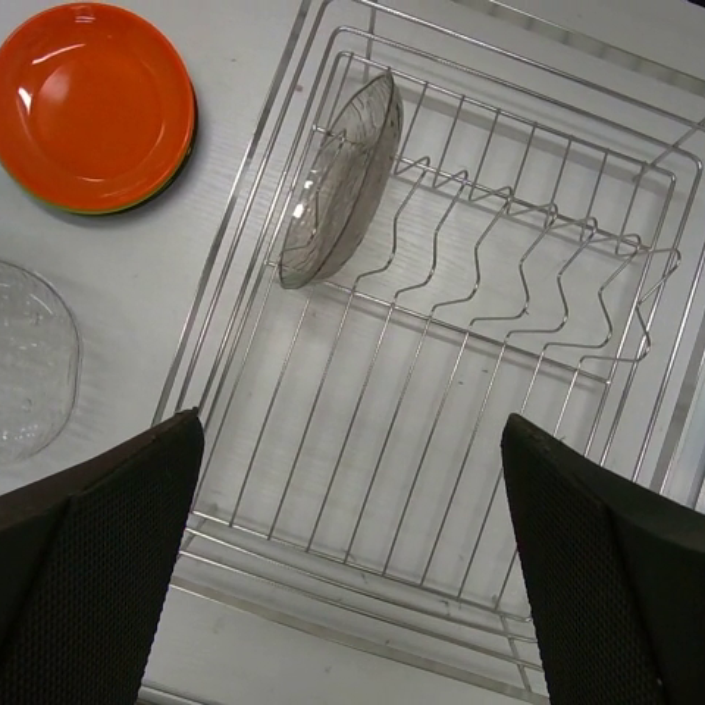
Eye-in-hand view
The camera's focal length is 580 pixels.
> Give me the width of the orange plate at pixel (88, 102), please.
I'd put it at 154 millimetres.
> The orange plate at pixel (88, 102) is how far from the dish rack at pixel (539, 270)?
Just about 373 millimetres.
